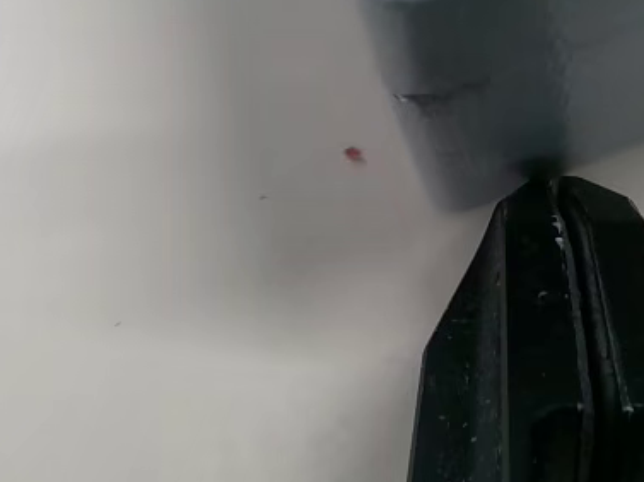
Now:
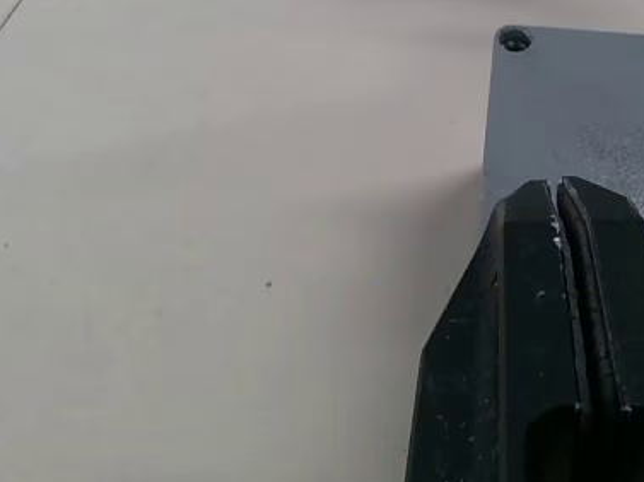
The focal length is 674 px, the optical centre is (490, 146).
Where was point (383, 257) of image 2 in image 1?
out of view
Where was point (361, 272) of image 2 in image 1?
out of view
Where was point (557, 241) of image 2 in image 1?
on the gripper
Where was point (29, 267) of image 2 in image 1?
out of view
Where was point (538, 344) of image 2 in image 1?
on the gripper
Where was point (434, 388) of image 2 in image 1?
on the gripper
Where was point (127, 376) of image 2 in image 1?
out of view
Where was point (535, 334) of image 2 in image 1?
on the gripper
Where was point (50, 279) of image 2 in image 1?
out of view
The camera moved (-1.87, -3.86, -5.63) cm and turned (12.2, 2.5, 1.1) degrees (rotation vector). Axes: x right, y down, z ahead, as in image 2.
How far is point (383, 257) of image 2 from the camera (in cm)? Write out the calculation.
Same point in image 1: out of view, so can't triangulate
Estimated depth ≈ 18.2 cm
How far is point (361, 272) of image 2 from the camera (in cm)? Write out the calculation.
Same point in image 1: out of view, so can't triangulate
Estimated depth ≈ 18.0 cm
